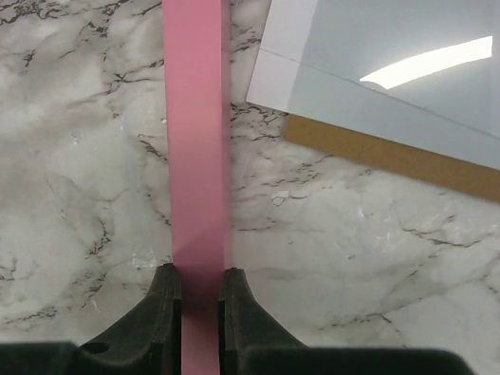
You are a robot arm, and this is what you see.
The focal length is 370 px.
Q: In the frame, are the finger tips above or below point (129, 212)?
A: Below.
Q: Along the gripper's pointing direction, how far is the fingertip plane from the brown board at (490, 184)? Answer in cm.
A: 1.8 centimeters.
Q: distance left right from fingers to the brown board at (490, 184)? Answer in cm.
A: 10.5 centimeters right.
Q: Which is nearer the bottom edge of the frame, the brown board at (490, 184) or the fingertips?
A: The fingertips.
